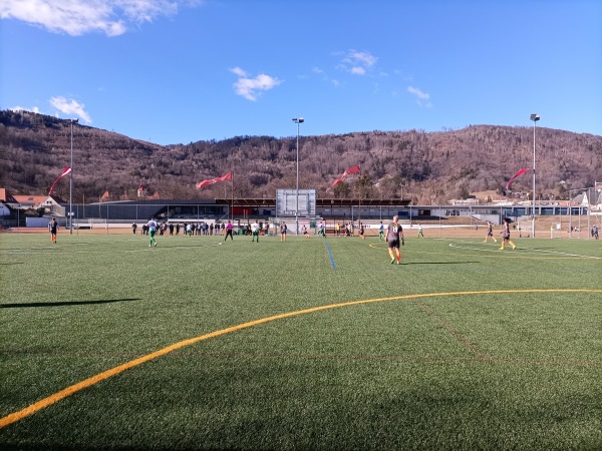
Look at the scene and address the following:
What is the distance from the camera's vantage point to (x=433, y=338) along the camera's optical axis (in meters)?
6.04

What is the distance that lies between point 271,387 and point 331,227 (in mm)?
64656

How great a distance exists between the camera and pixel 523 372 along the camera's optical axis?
4.69 m

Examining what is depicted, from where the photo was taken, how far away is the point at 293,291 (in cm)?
1005

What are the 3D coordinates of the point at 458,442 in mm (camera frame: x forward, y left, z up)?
(3287, -1103, -1526)

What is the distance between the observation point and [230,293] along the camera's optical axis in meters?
9.72

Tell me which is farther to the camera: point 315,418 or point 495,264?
point 495,264

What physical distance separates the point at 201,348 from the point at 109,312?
2842mm

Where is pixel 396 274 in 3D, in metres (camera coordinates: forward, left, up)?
(13.62, -2.79, -1.42)

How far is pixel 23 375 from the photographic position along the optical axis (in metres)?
4.48

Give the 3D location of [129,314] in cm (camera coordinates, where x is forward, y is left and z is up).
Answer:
(747, 273, -142)

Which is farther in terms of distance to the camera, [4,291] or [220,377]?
[4,291]

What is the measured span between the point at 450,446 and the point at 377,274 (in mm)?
10444

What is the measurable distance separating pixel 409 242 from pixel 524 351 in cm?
3192

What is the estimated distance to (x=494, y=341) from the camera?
5895mm

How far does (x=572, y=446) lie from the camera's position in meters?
3.25

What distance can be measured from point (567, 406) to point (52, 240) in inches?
1288

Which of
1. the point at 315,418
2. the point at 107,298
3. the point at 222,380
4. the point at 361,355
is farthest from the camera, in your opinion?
the point at 107,298

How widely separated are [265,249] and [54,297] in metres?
17.3

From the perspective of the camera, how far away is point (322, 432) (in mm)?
3402

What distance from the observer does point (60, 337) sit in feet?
19.6

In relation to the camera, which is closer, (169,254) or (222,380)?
(222,380)

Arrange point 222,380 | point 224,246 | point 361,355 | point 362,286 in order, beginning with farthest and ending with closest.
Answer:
1. point 224,246
2. point 362,286
3. point 361,355
4. point 222,380
